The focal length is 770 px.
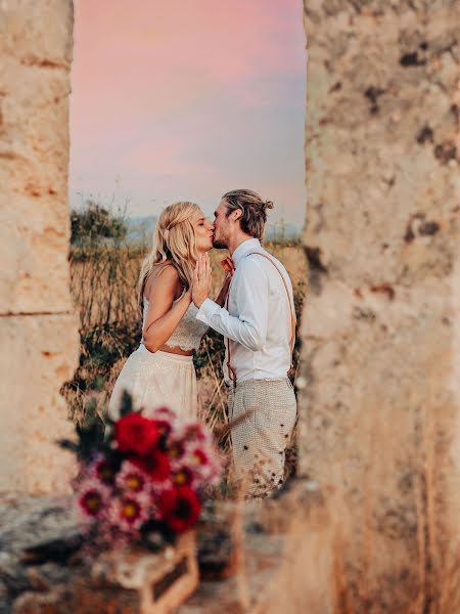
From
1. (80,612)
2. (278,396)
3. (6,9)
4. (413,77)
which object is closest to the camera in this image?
(80,612)

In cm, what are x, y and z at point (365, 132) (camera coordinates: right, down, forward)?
(45, -58, 255)

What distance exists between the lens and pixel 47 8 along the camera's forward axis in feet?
11.3

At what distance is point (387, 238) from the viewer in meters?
2.53

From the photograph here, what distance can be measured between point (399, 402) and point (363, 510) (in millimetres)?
370

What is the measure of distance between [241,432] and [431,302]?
207 cm

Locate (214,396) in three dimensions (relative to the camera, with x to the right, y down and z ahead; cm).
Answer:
(-13, 75, 649)

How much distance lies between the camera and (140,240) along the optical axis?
8.59 m

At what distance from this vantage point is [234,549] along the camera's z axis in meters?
2.10

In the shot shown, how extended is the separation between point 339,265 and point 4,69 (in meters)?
1.83

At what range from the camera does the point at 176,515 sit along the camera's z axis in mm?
2047

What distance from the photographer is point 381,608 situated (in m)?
2.56

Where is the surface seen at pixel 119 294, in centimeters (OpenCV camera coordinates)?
(-117, -14, 820)

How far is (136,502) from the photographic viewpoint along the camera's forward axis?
2.06 m

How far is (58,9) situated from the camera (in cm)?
349

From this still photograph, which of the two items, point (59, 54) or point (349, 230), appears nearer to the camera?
point (349, 230)

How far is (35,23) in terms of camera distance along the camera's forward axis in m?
3.41

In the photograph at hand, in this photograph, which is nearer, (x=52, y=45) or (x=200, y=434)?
(x=200, y=434)

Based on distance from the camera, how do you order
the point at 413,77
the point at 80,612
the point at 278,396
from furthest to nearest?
the point at 278,396 > the point at 413,77 > the point at 80,612

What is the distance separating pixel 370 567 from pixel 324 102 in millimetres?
1550

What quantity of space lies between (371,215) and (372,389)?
1.88ft

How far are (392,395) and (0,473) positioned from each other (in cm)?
187

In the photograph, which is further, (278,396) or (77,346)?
(278,396)
